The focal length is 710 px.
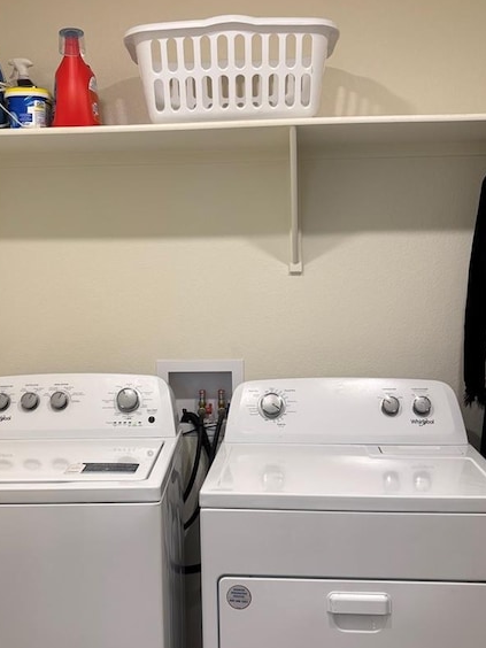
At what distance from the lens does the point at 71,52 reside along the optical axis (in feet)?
6.37

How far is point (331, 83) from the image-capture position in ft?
7.17

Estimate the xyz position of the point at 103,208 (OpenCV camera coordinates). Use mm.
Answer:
(-439, -364, 2233)

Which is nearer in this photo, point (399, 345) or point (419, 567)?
point (419, 567)

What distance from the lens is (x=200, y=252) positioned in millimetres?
2236

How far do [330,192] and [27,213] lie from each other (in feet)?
3.14

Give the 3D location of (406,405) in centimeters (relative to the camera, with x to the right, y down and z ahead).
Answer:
(45, 22, 198)

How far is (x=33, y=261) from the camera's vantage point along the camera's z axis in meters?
2.26

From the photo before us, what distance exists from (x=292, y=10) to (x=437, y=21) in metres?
0.44

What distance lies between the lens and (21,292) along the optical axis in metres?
2.26

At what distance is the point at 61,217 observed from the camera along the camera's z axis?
88.3 inches

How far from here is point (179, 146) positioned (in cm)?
210

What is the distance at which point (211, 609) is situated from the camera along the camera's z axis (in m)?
1.57

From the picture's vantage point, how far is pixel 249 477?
5.48 feet

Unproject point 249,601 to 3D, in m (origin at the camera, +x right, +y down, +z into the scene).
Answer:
(0.01, 0.61, 1.56)

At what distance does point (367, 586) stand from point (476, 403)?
0.87m

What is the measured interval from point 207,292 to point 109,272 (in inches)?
12.5

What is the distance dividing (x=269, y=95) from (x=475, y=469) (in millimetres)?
1107

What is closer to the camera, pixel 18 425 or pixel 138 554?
pixel 138 554

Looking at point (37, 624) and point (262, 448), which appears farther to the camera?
point (262, 448)

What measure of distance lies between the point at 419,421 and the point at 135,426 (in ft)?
2.58
